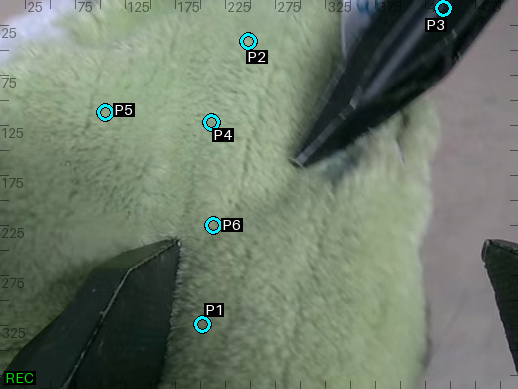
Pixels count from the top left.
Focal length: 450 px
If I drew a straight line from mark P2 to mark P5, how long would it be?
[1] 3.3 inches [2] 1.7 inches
[2] 1.7 inches

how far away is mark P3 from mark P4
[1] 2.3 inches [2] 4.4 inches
[1] 2.3 inches

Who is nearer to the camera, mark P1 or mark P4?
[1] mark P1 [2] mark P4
[1] mark P1

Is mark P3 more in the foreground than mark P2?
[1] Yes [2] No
[1] Yes

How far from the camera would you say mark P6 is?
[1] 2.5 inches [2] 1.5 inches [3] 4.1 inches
[3] 4.1 inches

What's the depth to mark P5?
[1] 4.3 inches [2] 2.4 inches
[1] 4.3 inches

